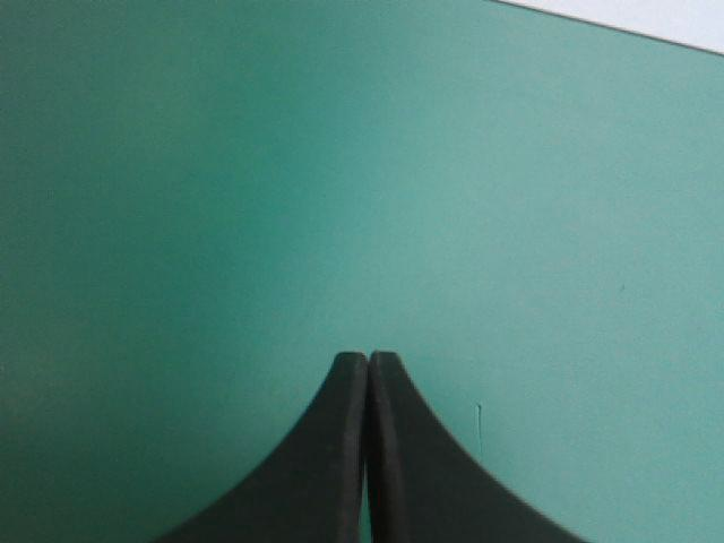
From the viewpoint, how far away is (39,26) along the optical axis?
340 mm

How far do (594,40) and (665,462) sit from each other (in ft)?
0.704

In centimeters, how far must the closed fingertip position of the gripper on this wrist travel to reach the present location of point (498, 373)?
15.3

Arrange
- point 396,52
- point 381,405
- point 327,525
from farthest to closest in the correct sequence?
point 396,52 > point 381,405 > point 327,525

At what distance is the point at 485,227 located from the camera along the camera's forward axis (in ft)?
0.913

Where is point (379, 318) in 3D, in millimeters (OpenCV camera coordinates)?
(9, 36, 271)

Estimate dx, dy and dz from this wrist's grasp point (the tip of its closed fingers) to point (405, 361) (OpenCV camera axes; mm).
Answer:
(20, 23, 143)

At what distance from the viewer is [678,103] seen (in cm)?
29.1

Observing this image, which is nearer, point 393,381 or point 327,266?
point 393,381

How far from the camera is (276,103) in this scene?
31.2 cm

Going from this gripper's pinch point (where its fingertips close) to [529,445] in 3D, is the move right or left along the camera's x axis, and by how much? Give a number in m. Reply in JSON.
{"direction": "right", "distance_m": 0.074}

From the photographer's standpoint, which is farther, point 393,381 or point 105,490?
point 105,490

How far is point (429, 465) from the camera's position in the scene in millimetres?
77

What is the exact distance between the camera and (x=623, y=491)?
24.3cm

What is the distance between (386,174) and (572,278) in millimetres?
105

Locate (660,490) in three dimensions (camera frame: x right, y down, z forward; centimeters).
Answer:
(12.8, 10.5, 24.1)

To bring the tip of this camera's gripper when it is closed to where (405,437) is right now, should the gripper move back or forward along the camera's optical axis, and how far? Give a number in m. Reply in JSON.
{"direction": "back", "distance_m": 0.038}

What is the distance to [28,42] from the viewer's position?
1.106 feet

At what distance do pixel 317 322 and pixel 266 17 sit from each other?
0.184 m

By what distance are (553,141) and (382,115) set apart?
3.54 inches

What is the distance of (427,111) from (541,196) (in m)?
0.075

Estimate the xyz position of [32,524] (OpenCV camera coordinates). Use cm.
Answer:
(-15.2, 13.0, 26.1)

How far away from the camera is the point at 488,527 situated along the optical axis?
6.2 cm

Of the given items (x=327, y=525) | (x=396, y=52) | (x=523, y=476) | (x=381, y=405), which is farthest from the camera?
(x=396, y=52)

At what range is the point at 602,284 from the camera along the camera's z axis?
10.47 inches

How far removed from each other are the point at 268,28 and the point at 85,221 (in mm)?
149

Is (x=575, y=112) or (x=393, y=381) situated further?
(x=575, y=112)
